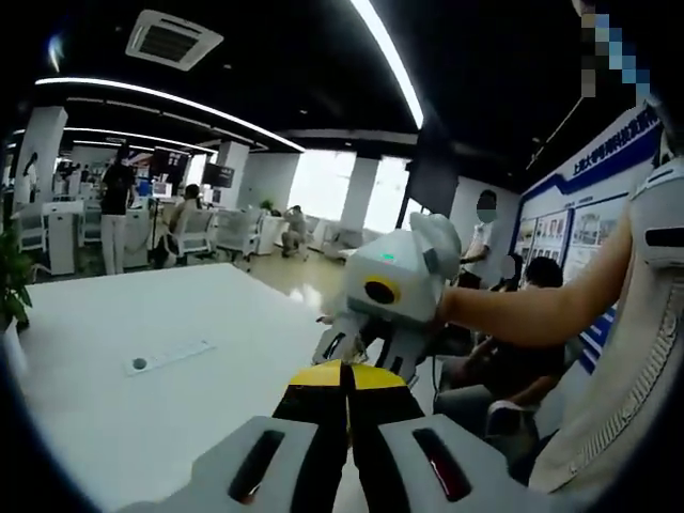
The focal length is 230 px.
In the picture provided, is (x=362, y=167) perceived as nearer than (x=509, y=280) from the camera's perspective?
No

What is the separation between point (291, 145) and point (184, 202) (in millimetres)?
3830

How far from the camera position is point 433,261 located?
15.6 cm

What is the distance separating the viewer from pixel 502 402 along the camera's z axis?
2.032 ft

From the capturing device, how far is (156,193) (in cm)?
224.3

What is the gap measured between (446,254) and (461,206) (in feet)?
15.408

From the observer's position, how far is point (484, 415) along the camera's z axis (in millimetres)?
645

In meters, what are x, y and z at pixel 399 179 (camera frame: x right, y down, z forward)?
(1.172, -1.732, 4.733)

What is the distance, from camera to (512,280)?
5.082 ft

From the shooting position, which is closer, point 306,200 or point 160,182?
point 160,182

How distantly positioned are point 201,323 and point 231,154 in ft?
21.047

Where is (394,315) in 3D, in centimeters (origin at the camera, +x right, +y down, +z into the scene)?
(3.9, 4.7, 17.5)

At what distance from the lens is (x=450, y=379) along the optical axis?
99.3cm

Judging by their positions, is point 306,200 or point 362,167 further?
point 306,200

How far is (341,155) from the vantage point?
517.0cm

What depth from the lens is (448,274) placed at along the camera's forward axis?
163 mm

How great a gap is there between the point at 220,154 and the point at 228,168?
3.306m
